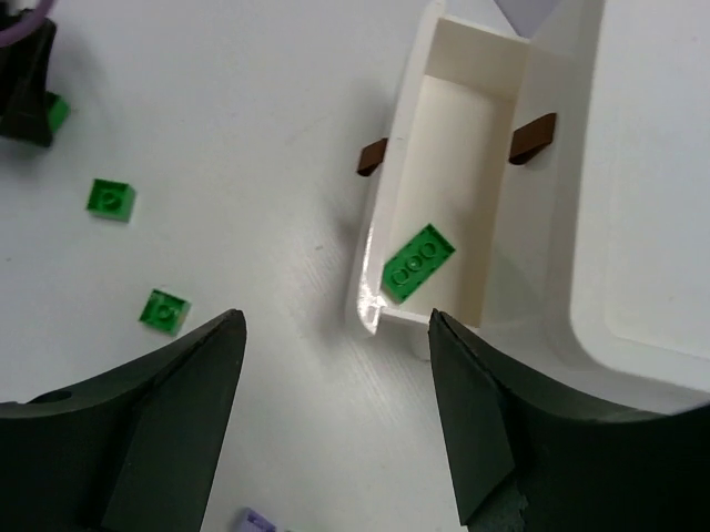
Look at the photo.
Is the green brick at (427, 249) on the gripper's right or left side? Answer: Right.
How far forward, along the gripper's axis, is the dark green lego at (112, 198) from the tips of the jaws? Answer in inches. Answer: 8.9 in.
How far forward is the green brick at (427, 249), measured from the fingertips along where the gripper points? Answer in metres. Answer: 0.158 m.
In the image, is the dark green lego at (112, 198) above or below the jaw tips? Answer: Above.
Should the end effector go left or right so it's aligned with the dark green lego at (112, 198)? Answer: Left.
